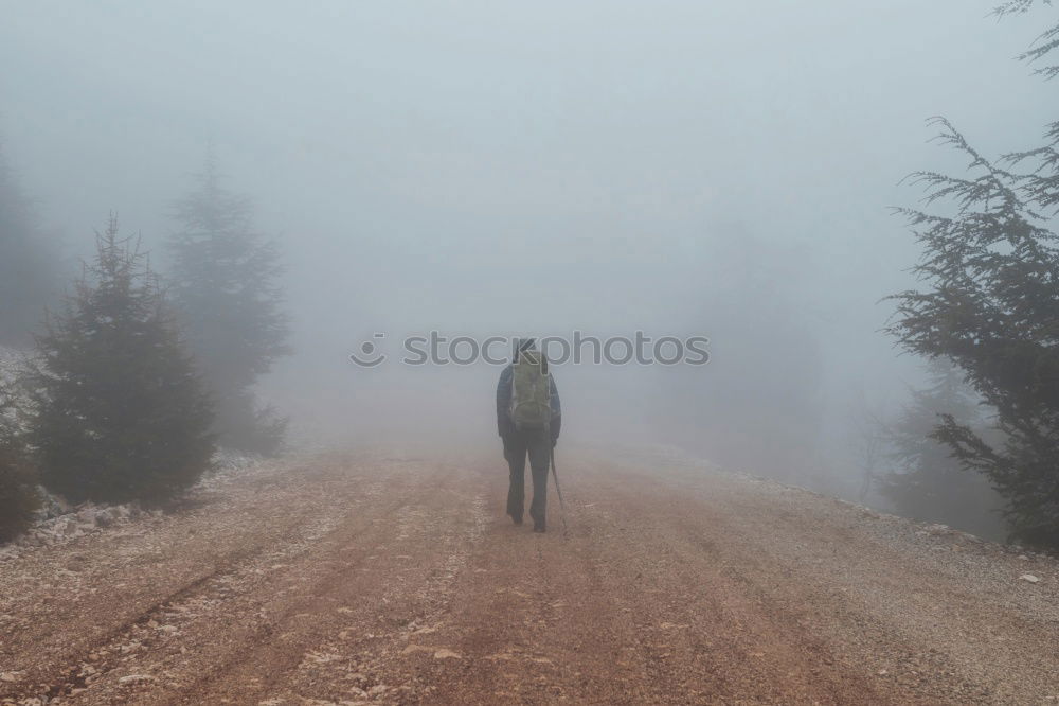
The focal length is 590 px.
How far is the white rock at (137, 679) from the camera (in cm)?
335.4
